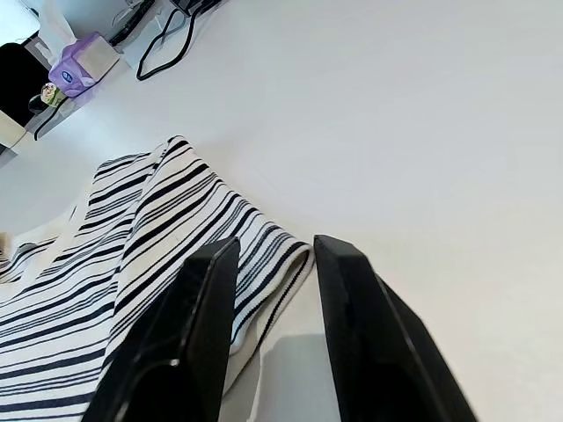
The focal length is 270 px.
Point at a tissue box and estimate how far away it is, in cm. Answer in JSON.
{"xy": [86, 59], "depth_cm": 52.4}
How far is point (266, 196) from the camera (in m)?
0.13
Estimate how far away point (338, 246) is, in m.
0.09
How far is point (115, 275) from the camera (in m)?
0.15
